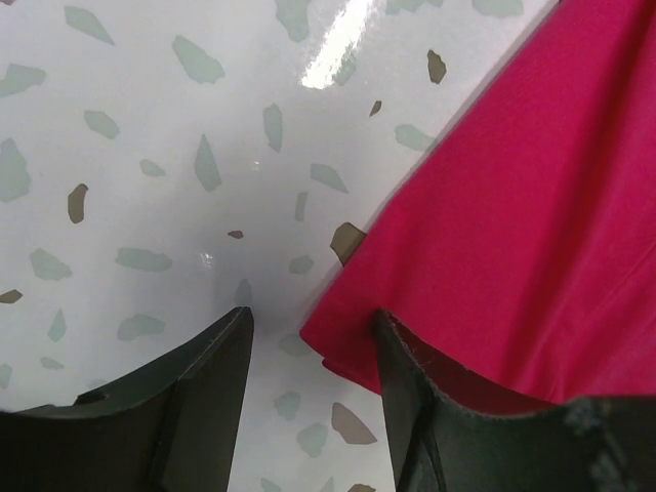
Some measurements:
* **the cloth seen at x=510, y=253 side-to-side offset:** right 7.5 centimeters
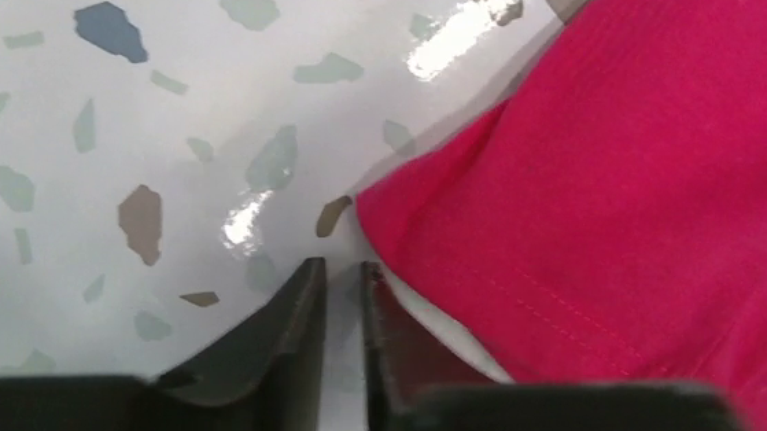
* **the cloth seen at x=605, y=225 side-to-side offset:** right 7.2 centimeters
